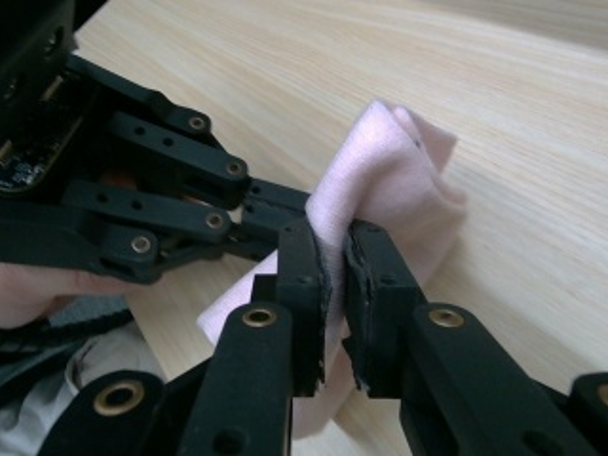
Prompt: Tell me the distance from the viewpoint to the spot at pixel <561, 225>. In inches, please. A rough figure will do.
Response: approximately 5 in

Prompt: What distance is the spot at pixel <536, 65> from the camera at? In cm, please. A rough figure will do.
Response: approximately 17 cm

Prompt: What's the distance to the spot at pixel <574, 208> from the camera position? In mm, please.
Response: approximately 135 mm

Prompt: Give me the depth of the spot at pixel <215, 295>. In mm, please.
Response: approximately 179 mm

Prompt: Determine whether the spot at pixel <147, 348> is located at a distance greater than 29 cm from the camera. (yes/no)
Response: no

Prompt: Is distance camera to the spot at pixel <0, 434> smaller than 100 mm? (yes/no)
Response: no

